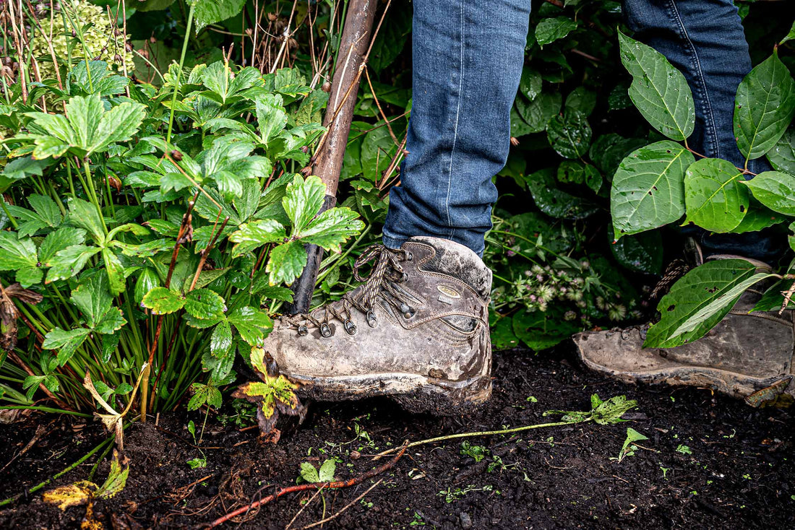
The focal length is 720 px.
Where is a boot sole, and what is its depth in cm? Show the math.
Pixel: (400, 391)
Edge pixels: (286, 375), (490, 396)
Apparent size = √((490 − 286)² + (396 − 375)²) = 205 px
Actual size ≈ 26.5 cm
Depth = focal length × actual size / apparent size = 720 × 26.5 / 205 = 93.1 cm
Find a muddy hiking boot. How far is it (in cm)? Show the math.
Pixel: (397, 332)
Edge pixels: (277, 364), (486, 307)
Apparent size = √((486 − 277)² + (364 − 307)²) = 217 px
Actual size ≈ 28.7 cm
Depth = focal length × actual size / apparent size = 720 × 28.7 / 217 = 95.2 cm
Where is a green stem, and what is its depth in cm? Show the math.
Pixel: (180, 72)
Edge pixels: (167, 142), (192, 4)
Apparent size = √((192 − 167)² + (142 − 4)²) = 140 px
Actual size ≈ 14.3 cm
Depth = focal length × actual size / apparent size = 720 × 14.3 / 140 = 73.5 cm
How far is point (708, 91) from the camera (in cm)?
103.4
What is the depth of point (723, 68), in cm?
102.5
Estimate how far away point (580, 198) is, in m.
1.323
